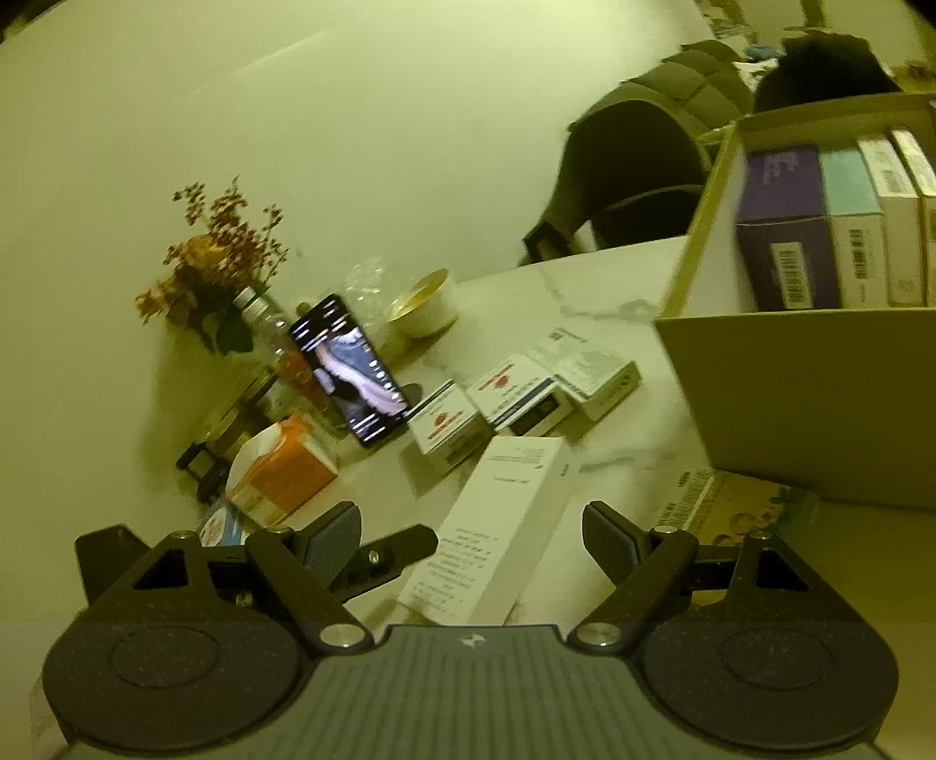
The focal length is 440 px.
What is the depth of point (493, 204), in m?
1.025
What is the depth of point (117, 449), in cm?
56.2
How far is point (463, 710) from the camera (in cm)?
4.2
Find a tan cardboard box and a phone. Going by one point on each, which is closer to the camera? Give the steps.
Tan cardboard box: at (820, 399), depth ~ 12.5 cm
Phone: at (349, 370), depth ~ 46.7 cm
Depths: 12.5 < 46.7
Closer: tan cardboard box
